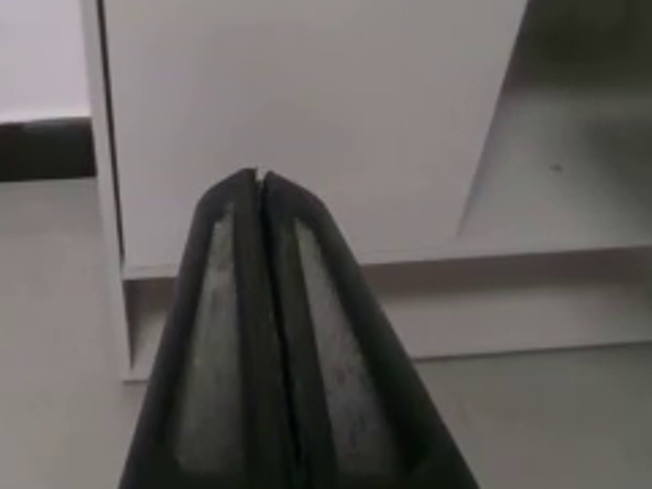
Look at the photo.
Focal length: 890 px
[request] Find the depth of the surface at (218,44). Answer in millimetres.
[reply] 440 mm.
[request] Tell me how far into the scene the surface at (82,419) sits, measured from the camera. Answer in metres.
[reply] 0.616 m.
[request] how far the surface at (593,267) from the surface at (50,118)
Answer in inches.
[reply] 18.0 in.
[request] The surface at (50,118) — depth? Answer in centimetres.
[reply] 72.7 cm.
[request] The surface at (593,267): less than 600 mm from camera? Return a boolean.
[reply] False
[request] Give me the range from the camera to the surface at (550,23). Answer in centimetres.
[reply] 76.3 cm.
